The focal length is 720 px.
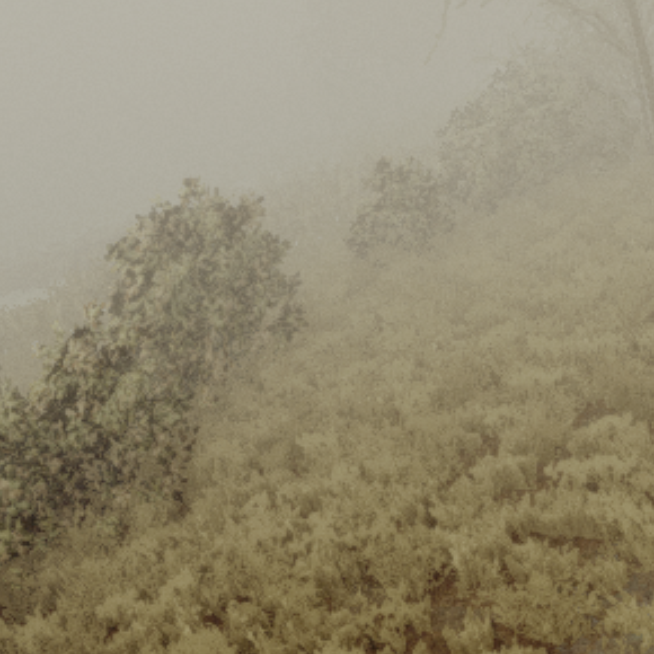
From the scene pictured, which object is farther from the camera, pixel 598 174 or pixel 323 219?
pixel 323 219

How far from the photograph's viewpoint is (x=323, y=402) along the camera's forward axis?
10244mm

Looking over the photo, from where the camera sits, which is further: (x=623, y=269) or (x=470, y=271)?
(x=470, y=271)

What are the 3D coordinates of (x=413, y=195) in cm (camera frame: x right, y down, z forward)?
(177, -285, 1621)

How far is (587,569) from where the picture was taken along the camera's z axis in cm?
582

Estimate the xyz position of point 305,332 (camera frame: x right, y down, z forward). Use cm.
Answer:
(-46, 12, 1309)

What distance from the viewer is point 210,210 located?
11.9 metres

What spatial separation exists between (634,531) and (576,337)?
423 cm

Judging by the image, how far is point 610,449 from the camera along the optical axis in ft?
23.5

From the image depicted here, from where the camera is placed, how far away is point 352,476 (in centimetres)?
790

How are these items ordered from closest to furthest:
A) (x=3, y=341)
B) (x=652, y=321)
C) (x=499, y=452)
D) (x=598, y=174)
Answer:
(x=499, y=452) → (x=652, y=321) → (x=598, y=174) → (x=3, y=341)

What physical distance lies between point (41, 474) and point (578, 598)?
5.78m

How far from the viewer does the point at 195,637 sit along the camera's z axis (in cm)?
596

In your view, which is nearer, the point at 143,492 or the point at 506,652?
the point at 506,652

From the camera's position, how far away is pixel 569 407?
8.24 meters

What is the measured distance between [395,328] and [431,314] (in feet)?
2.27

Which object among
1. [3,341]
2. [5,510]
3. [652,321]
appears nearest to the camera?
[5,510]

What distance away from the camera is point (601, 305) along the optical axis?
10.4 metres

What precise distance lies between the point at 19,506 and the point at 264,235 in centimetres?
699

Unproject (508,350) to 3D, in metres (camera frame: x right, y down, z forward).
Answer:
(2.21, 0.31, 9.43)

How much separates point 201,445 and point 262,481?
1.07 meters

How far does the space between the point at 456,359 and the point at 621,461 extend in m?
2.72
